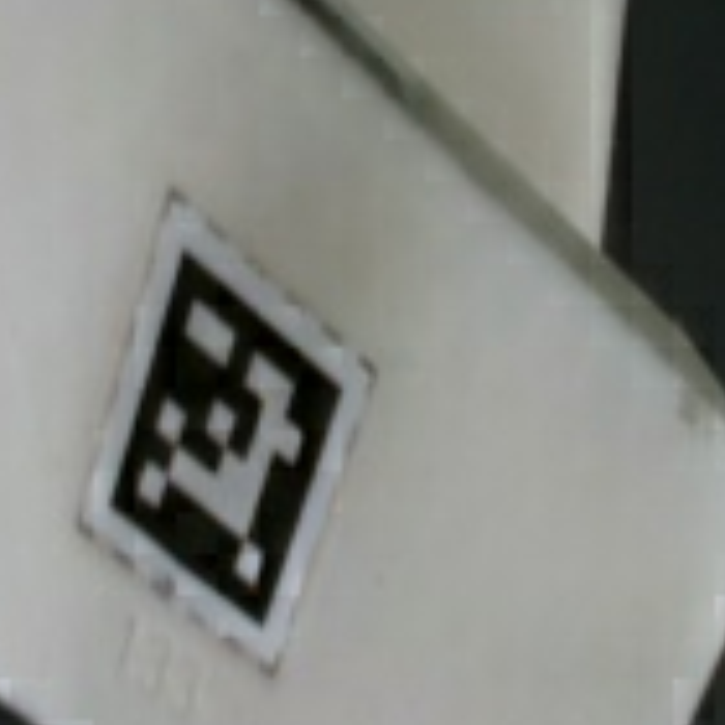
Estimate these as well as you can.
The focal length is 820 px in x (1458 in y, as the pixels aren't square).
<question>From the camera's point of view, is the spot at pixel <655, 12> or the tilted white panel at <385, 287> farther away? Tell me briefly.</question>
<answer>The spot at pixel <655, 12>, by depth.</answer>
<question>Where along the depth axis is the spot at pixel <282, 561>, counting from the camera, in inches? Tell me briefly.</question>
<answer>Roughly 3.8 inches.</answer>
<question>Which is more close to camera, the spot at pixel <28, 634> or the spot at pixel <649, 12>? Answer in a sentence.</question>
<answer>That's the spot at pixel <28, 634>.</answer>
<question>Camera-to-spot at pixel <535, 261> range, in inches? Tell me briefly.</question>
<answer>Maybe 3.5 inches.</answer>
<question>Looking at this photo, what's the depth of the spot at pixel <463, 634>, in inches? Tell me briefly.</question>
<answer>Looks like 3.9 inches.</answer>
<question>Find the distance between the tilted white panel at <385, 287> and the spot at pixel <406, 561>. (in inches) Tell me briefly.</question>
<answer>Approximately 0.8 inches.</answer>
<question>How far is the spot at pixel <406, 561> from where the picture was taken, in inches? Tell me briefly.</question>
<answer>About 3.8 inches.</answer>
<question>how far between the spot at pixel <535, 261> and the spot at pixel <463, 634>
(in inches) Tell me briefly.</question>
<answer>About 1.1 inches apart.</answer>
